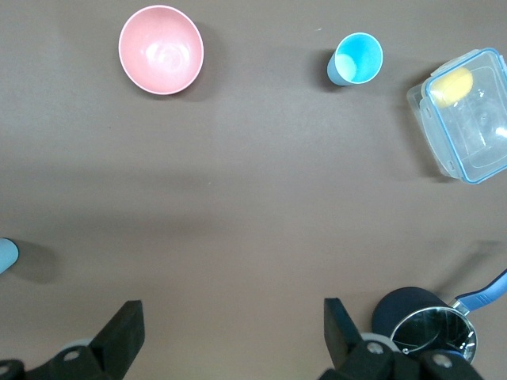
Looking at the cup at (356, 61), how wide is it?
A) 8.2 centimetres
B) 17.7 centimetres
A)
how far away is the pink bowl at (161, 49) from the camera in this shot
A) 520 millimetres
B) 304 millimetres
A)
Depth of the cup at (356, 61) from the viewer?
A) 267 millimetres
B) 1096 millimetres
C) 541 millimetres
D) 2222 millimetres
C)
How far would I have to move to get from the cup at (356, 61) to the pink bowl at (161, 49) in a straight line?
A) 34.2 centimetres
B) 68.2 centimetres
A)
